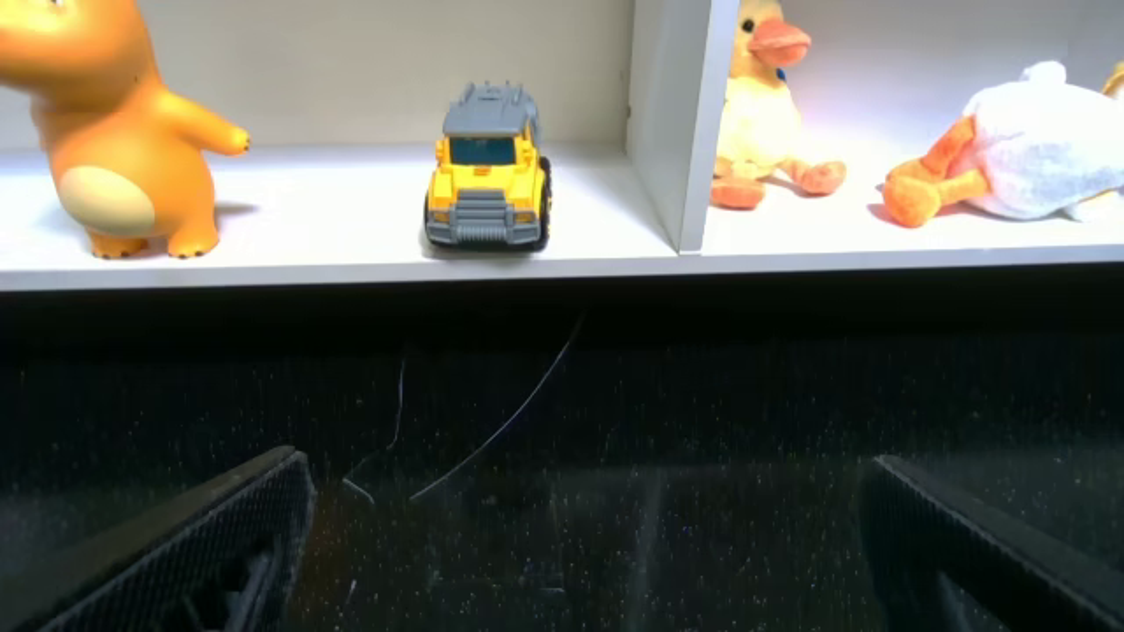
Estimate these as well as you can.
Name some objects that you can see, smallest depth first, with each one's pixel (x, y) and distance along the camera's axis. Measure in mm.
- orange dinosaur figurine: [127, 160], 264 mm
- yellow toy truck: [490, 185], 272 mm
- white plush toy: [1038, 144], 301 mm
- yellow duck plush toy: [761, 123], 341 mm

